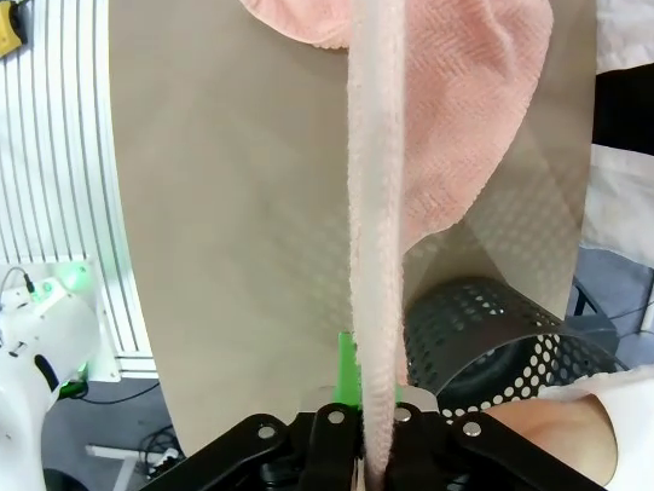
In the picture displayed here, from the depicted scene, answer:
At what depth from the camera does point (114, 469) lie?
1.874 metres

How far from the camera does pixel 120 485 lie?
1.620 metres

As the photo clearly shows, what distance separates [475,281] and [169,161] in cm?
39.6

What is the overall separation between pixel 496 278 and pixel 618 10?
38.8cm

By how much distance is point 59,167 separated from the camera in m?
0.602

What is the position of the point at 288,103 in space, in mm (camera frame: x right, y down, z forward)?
(-43, -155, 462)

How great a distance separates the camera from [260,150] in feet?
1.570

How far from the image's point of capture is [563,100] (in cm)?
46.9

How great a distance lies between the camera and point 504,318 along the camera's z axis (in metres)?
0.395

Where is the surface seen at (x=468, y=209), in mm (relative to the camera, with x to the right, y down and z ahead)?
(171, -44, 512)

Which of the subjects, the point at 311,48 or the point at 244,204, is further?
the point at 244,204

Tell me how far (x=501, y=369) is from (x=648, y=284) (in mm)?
1606

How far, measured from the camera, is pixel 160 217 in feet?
1.636

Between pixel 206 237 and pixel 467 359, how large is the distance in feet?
1.064

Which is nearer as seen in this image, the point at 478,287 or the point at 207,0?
the point at 207,0

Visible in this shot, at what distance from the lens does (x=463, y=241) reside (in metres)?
0.527

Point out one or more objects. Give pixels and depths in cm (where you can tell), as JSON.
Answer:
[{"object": "towel", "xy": [377, 195]}, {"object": "table", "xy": [227, 256], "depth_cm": 52.0}, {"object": "basket", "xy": [492, 329], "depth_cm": 38.3}]

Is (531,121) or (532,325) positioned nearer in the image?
(532,325)
